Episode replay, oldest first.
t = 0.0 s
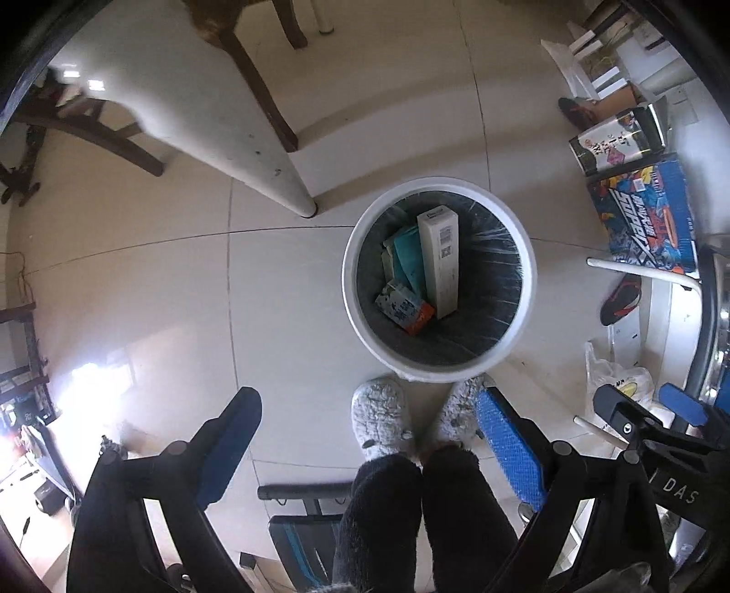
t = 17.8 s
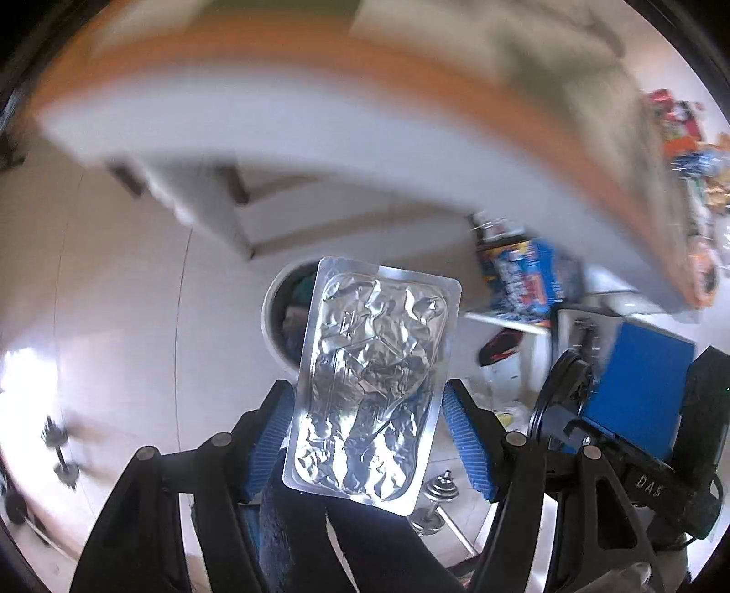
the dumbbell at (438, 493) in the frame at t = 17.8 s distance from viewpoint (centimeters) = 76.5
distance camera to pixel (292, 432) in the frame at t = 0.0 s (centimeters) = 59.0
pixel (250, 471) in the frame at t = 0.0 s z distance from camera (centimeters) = 60.2
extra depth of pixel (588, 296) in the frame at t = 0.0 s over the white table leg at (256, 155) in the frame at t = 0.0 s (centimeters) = 37.4
